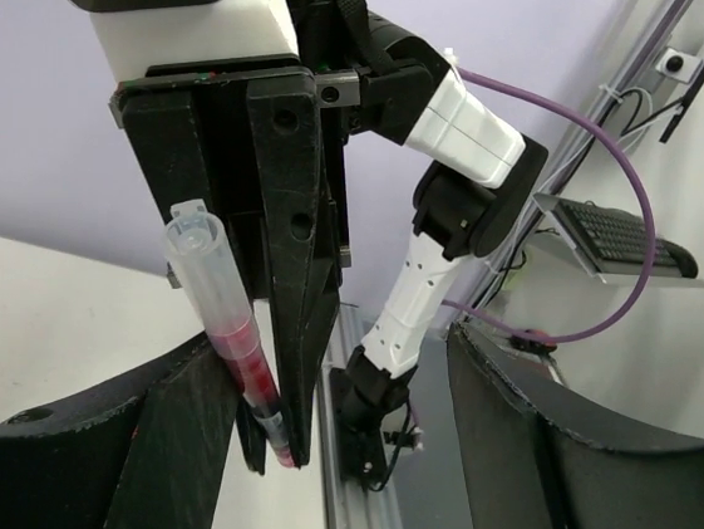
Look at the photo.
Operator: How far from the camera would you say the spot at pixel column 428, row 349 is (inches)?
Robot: 37.7 inches
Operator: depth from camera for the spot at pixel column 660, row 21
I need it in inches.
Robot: 28.4 inches
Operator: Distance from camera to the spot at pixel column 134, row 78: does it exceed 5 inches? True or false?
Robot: True
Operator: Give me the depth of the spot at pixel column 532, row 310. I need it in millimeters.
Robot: 1127 millimeters
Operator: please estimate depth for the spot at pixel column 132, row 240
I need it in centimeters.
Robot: 83.9 centimeters
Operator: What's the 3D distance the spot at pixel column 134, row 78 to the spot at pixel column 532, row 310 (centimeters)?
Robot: 109.6 centimeters
